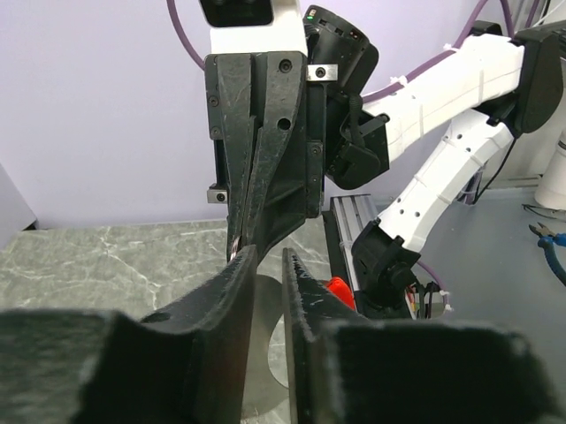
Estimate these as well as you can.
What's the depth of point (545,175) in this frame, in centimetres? 72.5cm.
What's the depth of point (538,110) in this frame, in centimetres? 39.3cm.
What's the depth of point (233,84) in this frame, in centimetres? 19.3cm.
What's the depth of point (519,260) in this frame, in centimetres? 62.9cm.
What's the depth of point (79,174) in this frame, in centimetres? 76.0cm.
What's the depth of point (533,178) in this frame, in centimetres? 81.7cm.
